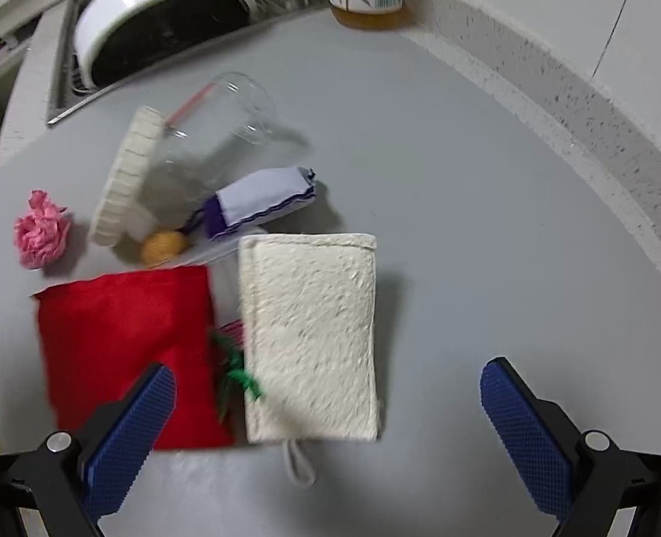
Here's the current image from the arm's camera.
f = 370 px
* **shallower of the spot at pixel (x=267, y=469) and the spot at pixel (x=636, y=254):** spot at pixel (x=267, y=469)
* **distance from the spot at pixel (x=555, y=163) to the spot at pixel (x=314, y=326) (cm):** 24.9
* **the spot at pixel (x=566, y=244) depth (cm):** 22.7
